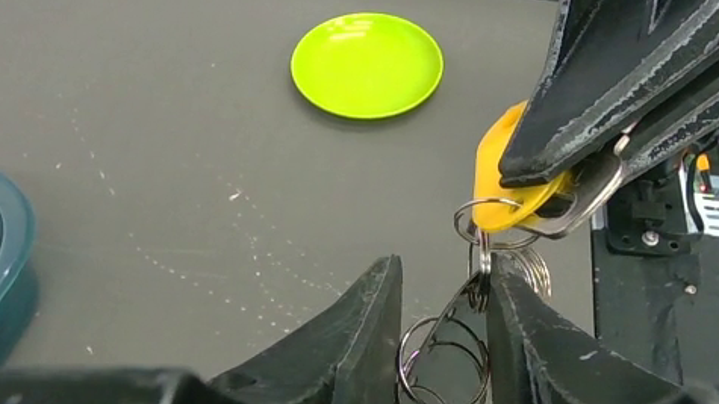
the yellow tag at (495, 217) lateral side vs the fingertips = right
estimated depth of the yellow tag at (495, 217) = 117 mm
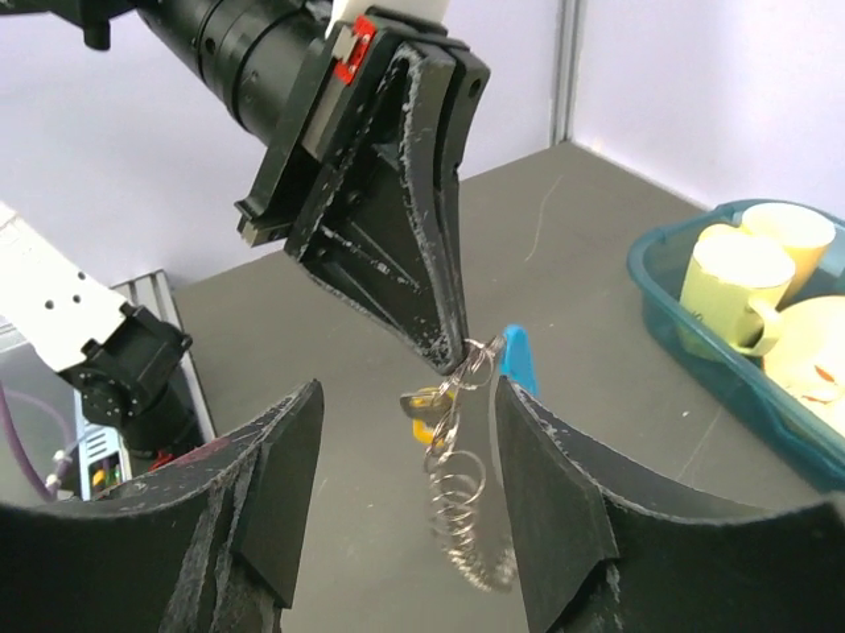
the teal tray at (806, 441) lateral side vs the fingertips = right
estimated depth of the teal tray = 418 mm
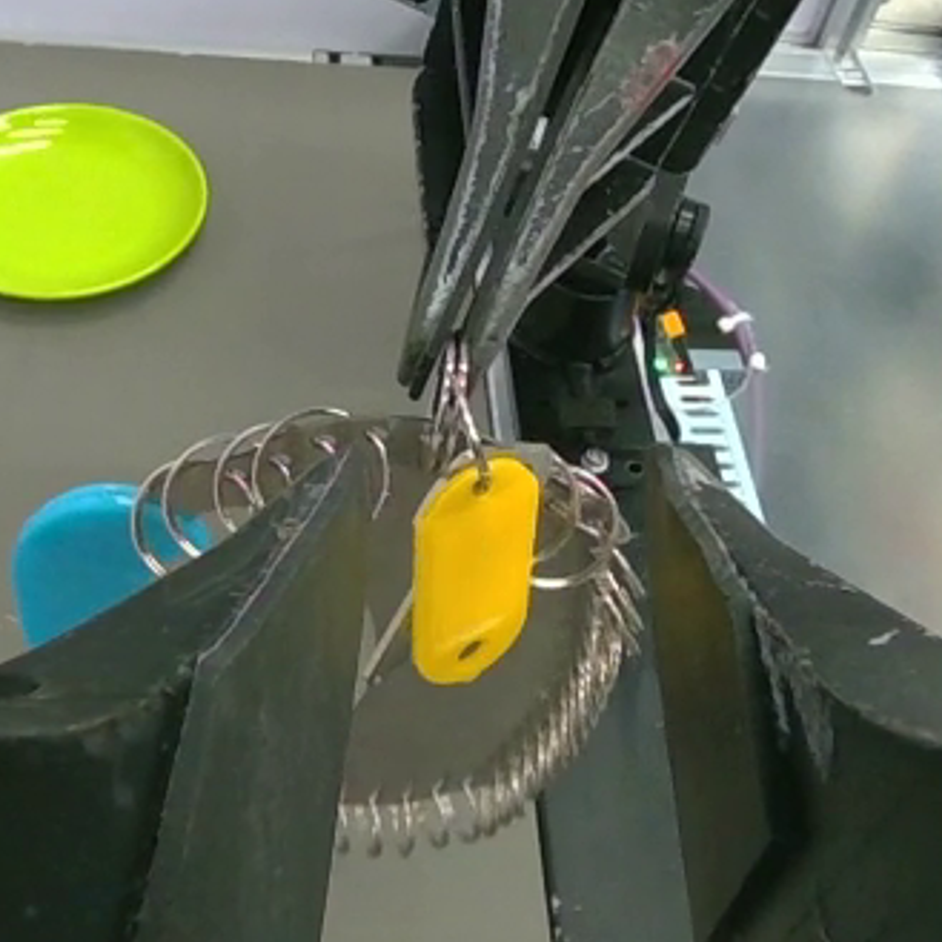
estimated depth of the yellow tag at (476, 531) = 172 mm
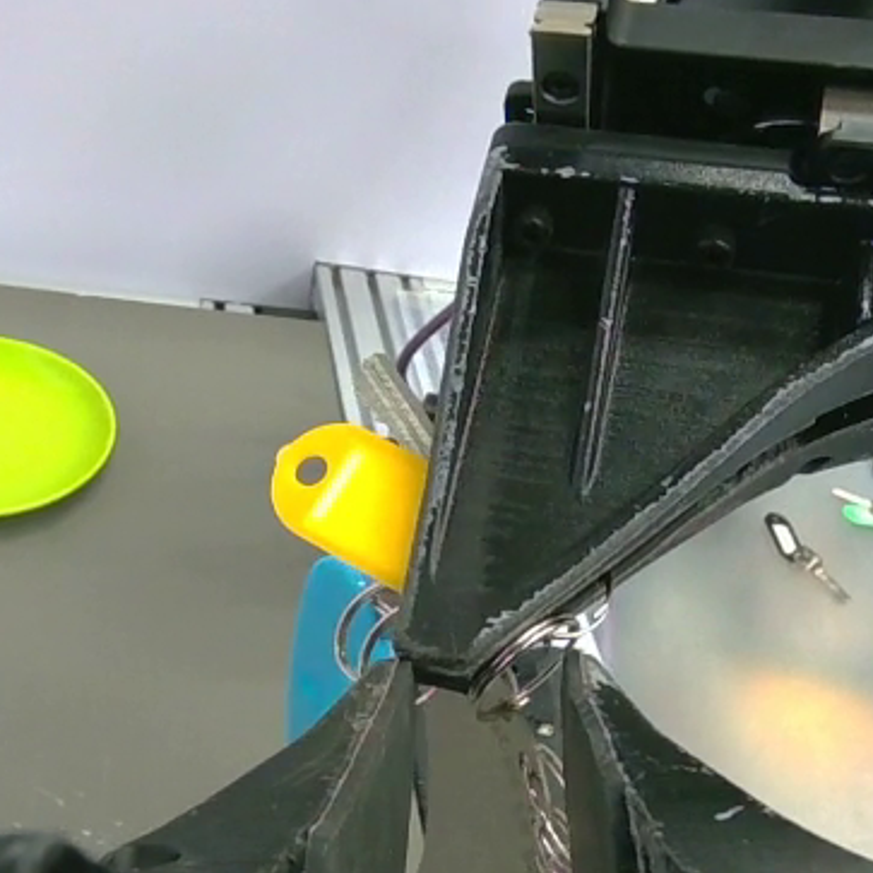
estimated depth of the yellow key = 150 mm
